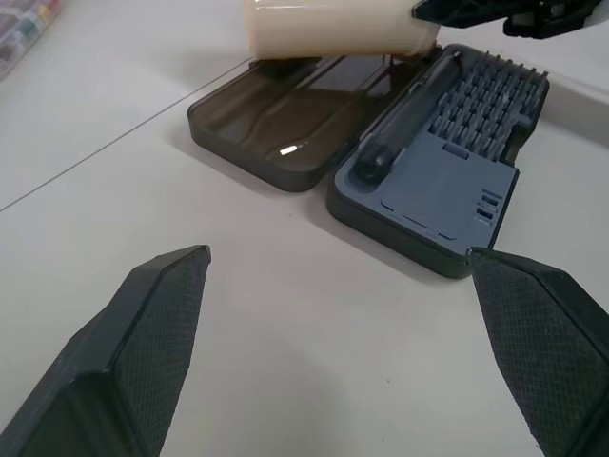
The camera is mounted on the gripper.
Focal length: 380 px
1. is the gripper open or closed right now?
the gripper is open, with its two jaws spread wide apart.
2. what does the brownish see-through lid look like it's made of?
it looks like it's made of tinted plastic.
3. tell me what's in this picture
a gripper's two dark jaws reach over a white surface toward an opened case with a dark handle and rows of small bits, with a cream-colored object behind it.
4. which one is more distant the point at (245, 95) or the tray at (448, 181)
The point at (245, 95).
